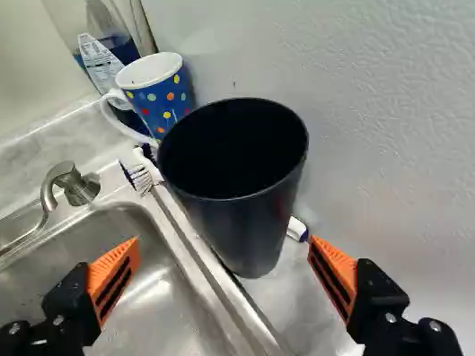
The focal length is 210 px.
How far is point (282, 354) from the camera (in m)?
0.19
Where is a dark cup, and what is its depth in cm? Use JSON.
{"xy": [230, 160], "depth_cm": 18.3}
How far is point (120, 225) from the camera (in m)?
0.36
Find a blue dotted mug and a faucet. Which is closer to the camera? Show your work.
Blue dotted mug: at (153, 83), depth ≈ 24.7 cm
Faucet: at (81, 188), depth ≈ 34.6 cm
Comparison: 24.7 < 34.6
Answer: blue dotted mug
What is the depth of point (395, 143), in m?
0.11
